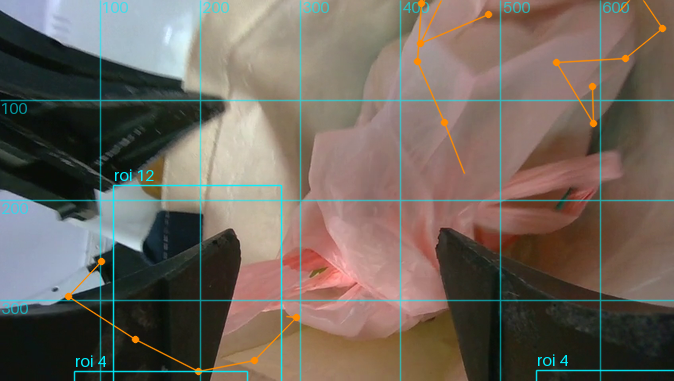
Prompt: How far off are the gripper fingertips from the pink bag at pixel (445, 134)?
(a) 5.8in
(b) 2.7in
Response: (b)

